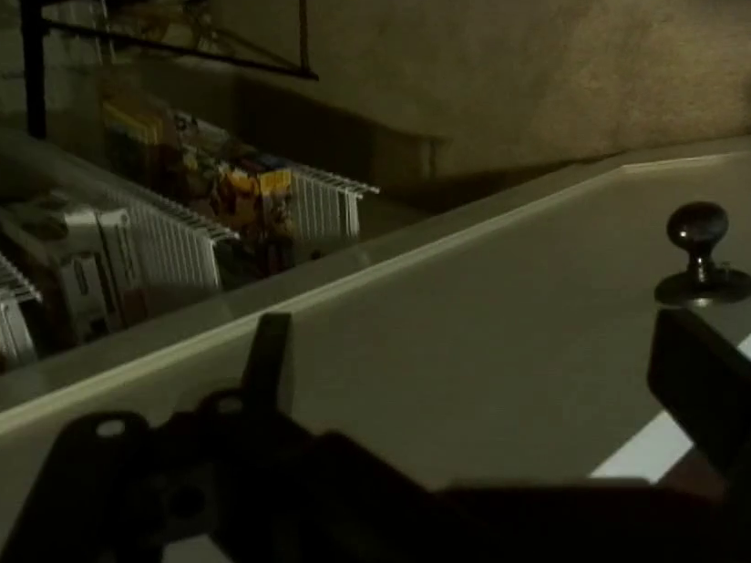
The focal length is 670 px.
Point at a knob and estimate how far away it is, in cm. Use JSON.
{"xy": [710, 282], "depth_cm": 49.9}
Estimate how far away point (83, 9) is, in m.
2.32
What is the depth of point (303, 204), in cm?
131.9
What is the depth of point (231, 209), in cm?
139.1
